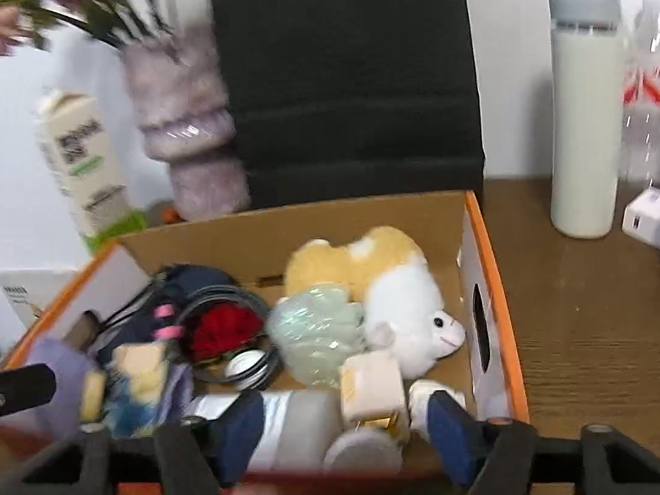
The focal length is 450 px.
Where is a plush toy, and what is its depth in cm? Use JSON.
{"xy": [408, 303], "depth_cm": 27.4}
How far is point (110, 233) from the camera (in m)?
0.47
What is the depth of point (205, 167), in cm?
49.2
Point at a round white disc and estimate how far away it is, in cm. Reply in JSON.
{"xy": [361, 452], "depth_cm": 19.3}
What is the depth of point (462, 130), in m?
0.39
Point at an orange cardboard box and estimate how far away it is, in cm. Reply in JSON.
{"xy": [503, 327], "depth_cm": 21.0}
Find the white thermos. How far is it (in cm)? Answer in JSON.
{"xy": [587, 114], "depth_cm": 31.2}
